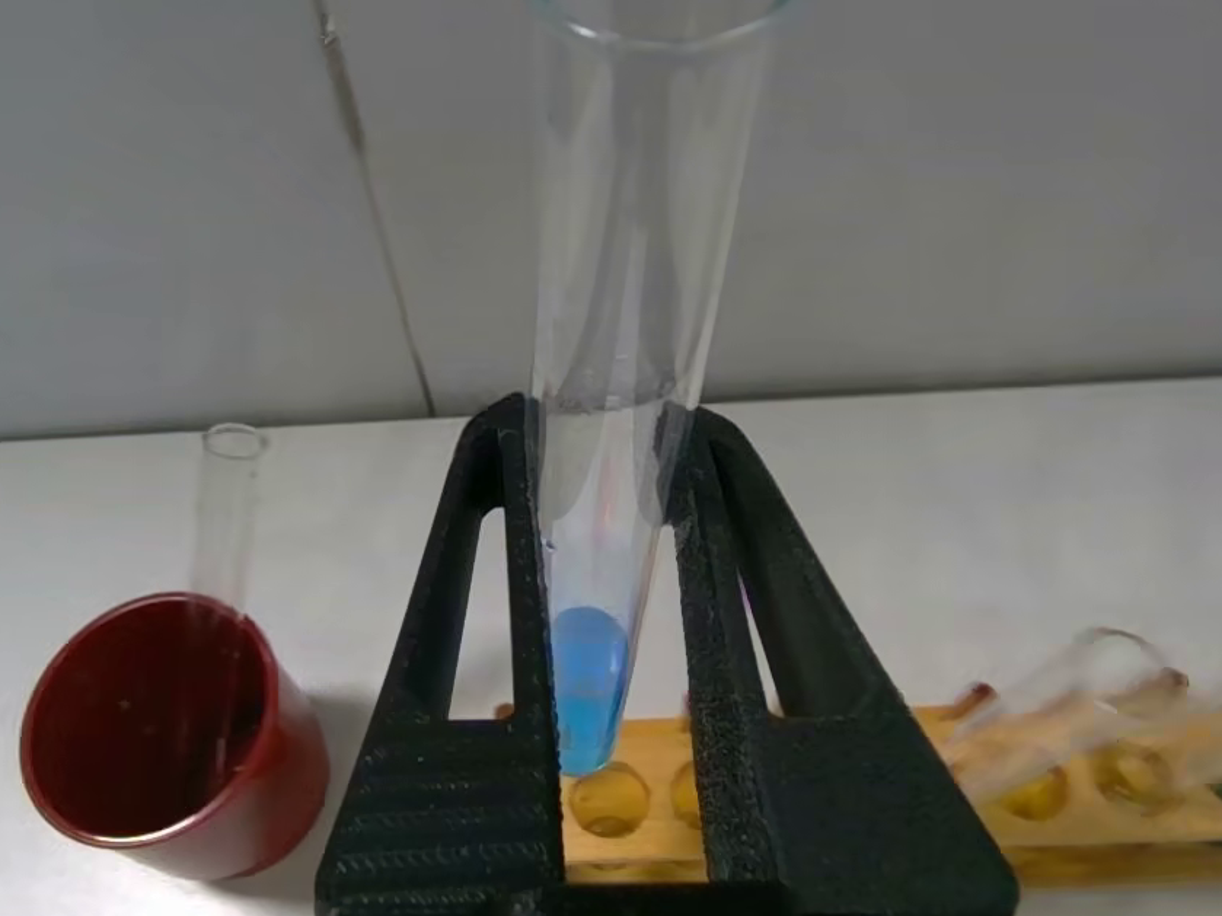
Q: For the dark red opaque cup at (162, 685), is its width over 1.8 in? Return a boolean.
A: True
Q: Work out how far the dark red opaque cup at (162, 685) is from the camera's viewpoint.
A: 345 mm.
